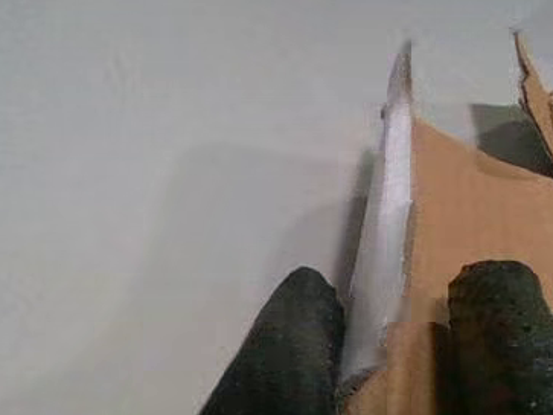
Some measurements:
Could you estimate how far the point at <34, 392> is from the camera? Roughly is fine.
0.11 meters
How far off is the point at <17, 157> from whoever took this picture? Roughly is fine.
0.17 meters
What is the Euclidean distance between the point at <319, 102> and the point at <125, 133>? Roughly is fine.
0.06 meters
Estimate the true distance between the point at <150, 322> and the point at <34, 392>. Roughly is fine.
0.02 meters
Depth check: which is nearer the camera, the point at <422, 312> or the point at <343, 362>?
the point at <343, 362>
